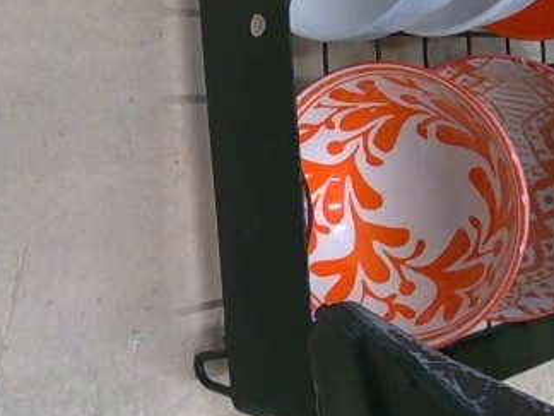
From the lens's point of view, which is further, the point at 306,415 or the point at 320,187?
the point at 320,187

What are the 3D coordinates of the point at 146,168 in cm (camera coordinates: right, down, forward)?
(-5.6, -1.7, 30.6)

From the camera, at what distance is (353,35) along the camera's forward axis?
28.3cm

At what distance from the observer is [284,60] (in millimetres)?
258

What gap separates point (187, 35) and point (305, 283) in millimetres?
126

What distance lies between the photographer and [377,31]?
28.2cm

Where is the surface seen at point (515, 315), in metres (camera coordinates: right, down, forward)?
(0.100, 0.046, 0.337)

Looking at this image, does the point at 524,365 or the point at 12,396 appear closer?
the point at 12,396

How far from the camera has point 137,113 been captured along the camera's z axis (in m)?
0.302

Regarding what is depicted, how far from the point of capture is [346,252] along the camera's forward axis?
346mm

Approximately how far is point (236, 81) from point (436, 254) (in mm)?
117

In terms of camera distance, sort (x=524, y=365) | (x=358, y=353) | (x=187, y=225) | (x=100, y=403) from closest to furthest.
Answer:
(x=358, y=353)
(x=100, y=403)
(x=187, y=225)
(x=524, y=365)

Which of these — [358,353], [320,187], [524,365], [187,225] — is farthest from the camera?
[524,365]

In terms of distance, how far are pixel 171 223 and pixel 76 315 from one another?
5.8 cm

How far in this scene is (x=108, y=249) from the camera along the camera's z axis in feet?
0.963

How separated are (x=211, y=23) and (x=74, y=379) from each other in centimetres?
15.2

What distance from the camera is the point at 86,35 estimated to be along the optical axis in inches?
11.27

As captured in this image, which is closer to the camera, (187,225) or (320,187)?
(187,225)

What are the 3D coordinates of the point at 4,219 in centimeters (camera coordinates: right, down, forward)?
(-10.3, 0.5, 26.4)

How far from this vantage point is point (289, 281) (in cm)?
26.9

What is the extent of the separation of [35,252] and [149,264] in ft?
0.172

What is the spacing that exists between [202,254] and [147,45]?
94 millimetres

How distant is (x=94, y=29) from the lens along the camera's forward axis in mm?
289
